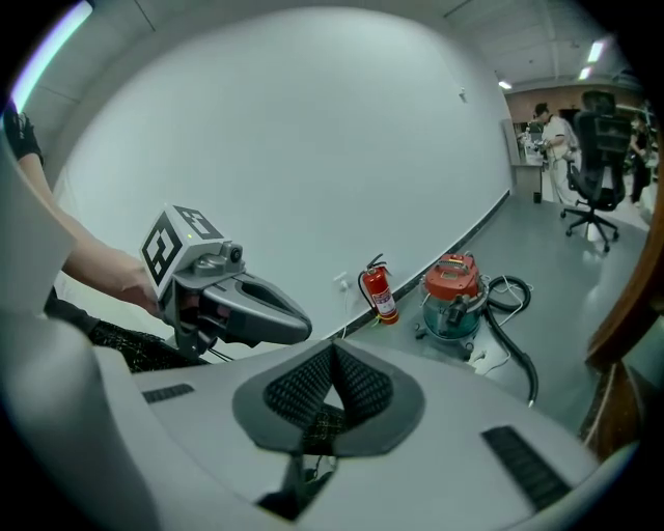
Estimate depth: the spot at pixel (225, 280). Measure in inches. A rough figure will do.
6
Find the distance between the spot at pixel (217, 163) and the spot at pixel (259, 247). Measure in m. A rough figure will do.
0.43
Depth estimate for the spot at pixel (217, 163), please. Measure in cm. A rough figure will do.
52
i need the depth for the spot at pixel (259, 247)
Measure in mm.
704
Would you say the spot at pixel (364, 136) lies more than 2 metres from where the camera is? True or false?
False.
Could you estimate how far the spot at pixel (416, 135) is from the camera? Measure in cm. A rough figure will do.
73
